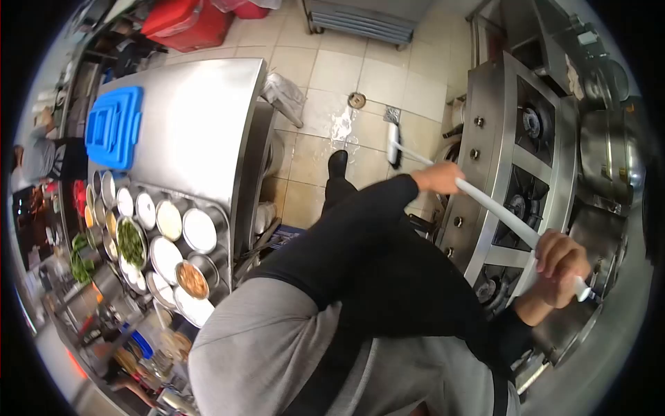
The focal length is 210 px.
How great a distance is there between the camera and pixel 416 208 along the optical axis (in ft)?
4.484

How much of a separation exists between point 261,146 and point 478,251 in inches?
34.23

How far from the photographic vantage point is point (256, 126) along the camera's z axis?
68.9cm

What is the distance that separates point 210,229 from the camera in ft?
1.332

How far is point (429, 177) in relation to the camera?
0.443m

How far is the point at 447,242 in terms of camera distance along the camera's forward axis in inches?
32.72

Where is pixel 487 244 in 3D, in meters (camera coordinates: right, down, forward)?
(0.544, 0.120, 0.612)

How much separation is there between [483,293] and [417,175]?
719mm

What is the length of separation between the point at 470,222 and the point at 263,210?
103.0 cm

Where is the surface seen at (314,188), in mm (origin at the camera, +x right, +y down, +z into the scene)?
(-128, -142, 1368)

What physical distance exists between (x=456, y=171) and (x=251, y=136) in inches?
25.95

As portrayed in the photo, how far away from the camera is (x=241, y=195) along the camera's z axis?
0.725m

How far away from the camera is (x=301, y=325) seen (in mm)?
146

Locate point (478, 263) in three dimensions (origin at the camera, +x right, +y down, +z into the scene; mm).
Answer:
(518, 186, 622)

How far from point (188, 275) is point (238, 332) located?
390 millimetres

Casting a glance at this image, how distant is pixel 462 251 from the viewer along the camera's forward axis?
705 millimetres

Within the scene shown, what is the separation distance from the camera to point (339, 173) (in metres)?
1.274

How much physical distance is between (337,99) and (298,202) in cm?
69.7
